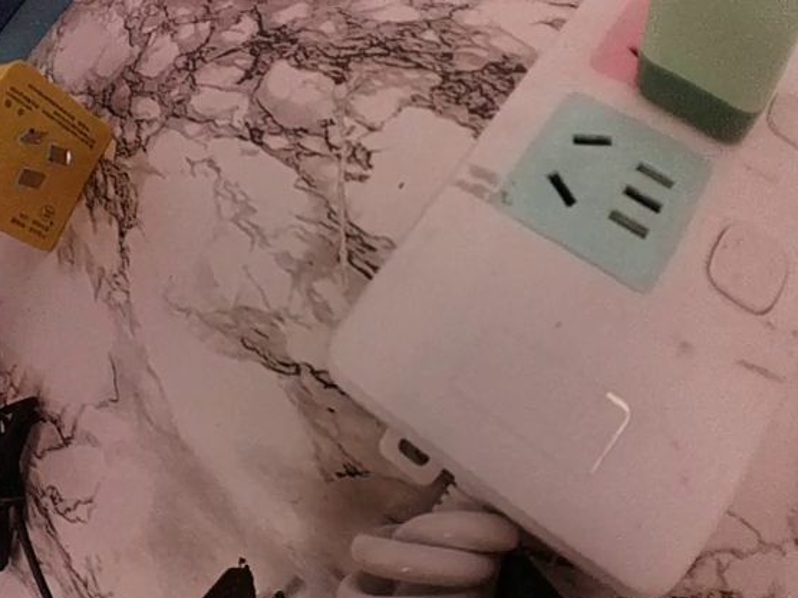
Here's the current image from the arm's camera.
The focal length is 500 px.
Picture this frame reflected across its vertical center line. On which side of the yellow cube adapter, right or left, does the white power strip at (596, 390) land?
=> Left.
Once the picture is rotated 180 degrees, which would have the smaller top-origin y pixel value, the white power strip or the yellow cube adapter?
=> The white power strip.
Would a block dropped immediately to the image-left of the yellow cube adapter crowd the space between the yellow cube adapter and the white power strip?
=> No.
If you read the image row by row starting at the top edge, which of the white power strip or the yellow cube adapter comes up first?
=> The yellow cube adapter.
